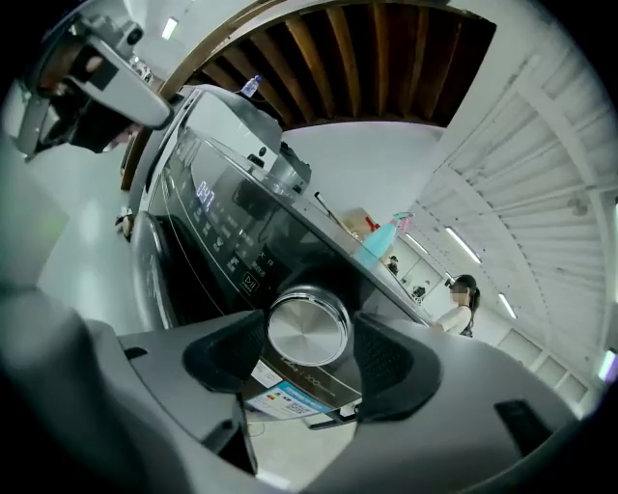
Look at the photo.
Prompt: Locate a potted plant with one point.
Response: no potted plant visible

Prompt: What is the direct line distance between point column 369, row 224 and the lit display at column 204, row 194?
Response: 84.5 cm

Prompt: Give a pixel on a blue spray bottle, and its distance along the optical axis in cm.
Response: column 378, row 240, 49.0 cm

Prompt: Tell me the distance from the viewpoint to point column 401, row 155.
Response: 133.5 cm

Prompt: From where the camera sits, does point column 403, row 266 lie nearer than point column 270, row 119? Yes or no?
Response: no

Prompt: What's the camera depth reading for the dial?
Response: 9.5 cm

